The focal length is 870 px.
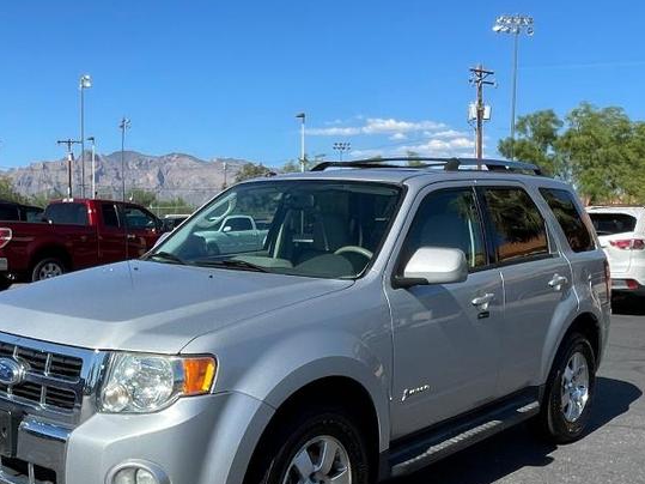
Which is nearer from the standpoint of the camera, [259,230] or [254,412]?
[254,412]

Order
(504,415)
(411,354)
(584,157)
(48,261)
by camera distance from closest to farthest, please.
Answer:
(411,354)
(504,415)
(48,261)
(584,157)

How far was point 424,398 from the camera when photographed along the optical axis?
14.3 feet

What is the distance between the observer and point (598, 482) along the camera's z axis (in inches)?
204

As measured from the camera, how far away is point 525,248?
216 inches

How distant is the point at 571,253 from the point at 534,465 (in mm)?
1446

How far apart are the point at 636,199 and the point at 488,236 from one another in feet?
156

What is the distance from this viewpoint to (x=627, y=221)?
13964 mm

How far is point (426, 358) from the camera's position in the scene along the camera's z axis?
14.2ft

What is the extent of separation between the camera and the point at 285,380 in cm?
344

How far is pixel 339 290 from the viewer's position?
13.0 feet

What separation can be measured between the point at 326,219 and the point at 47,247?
1199 cm

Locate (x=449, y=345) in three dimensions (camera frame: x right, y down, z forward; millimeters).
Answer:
(649, 532, 4498)

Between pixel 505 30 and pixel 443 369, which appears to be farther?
pixel 505 30

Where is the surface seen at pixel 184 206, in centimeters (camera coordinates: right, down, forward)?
(-975, -249, 6154)

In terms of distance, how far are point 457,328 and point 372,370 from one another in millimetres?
814

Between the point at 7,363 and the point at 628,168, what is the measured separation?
49430 mm

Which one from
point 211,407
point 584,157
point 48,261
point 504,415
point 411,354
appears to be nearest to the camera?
point 211,407

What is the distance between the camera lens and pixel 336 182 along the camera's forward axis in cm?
492

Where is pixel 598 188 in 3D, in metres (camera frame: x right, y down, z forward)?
(15.24, -2.91, 49.14)

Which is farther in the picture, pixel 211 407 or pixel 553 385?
pixel 553 385

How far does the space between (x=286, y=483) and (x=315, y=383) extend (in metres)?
0.43

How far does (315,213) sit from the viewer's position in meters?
4.76
